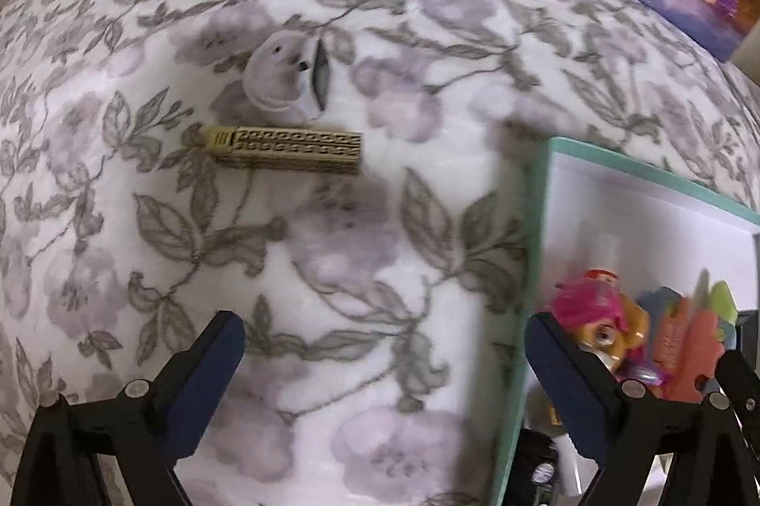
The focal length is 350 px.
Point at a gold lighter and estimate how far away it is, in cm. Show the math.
Position in the image: (241, 146)
Endpoints: (281, 169), (284, 128)
Size in the image = sqrt((284 - 281)**2 + (169 - 128)**2) = 41 px
Real size ~ 2.1 cm
Depth = focal length * real size / size in the image = 350 * 2.1 / 41 = 17.9 cm
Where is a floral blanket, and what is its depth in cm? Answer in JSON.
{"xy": [84, 234], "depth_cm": 16.2}
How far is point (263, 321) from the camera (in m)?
0.16
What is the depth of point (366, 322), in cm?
16.3
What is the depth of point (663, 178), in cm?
17.1
